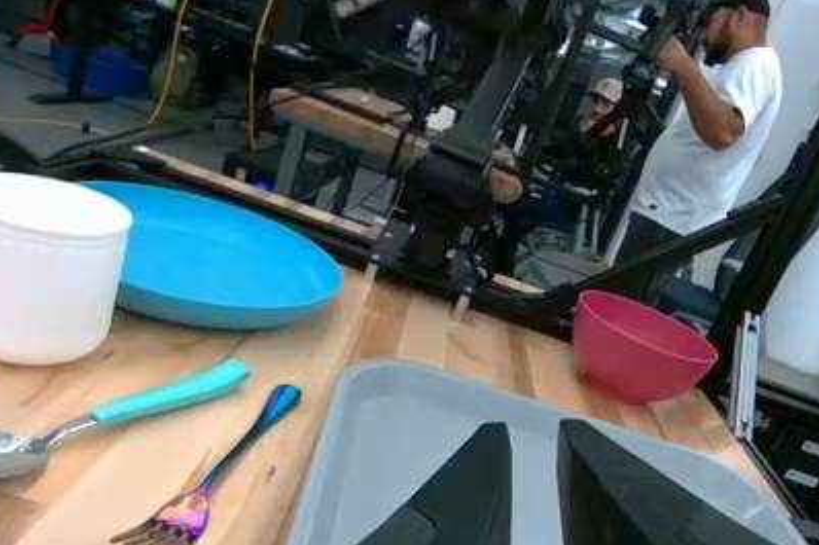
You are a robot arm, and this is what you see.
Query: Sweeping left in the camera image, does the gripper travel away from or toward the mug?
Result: Toward
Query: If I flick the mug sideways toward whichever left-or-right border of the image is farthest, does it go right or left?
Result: Right
